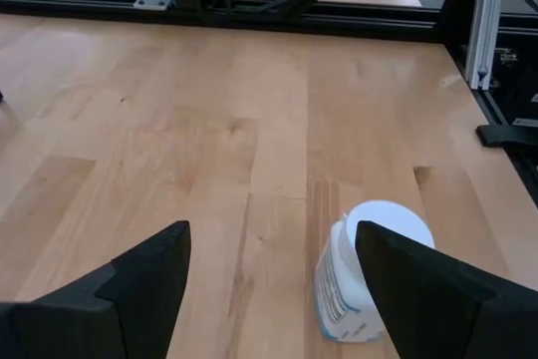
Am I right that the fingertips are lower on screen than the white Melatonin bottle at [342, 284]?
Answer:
No.
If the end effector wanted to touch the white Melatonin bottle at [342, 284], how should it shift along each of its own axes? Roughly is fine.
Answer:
Estimate: 4 cm right, 4 cm down and 3 cm forward.
